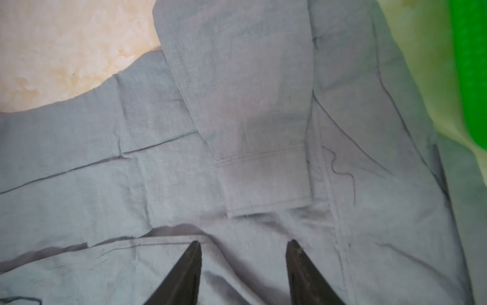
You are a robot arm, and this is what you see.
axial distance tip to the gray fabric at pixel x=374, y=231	4.9 cm
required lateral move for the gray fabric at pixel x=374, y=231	Right
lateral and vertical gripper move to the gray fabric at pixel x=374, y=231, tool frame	Right: 12.6 cm, then down: 4.5 cm
